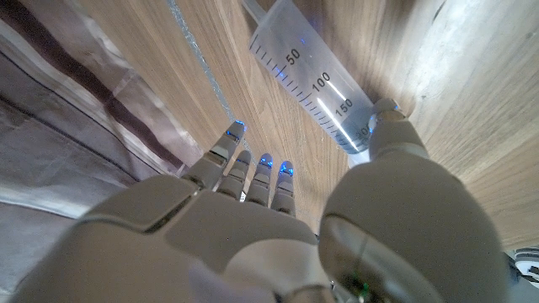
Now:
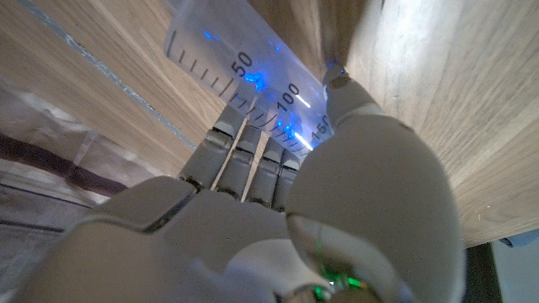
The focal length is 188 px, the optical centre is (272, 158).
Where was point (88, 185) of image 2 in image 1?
[120, 118]
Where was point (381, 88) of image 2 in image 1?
[413, 87]
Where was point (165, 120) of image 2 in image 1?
[210, 75]
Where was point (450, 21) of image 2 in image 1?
[482, 43]
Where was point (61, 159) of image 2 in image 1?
[104, 86]
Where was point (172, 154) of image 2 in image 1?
[200, 109]
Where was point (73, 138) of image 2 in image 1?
[116, 71]
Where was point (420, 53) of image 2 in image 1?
[452, 63]
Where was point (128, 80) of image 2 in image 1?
[194, 29]
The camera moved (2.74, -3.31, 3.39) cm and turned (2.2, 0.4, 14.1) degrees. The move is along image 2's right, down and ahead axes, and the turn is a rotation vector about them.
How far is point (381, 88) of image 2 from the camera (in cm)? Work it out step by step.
Match in image 1: (413, 87)
Lens distortion: small, but non-square pixels can throw off triangulation
Estimated depth ≈ 13.2 cm
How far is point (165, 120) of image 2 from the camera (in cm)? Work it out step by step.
Match in image 1: (210, 75)
Lens distortion: small, but non-square pixels can throw off triangulation
Estimated depth ≈ 26.8 cm
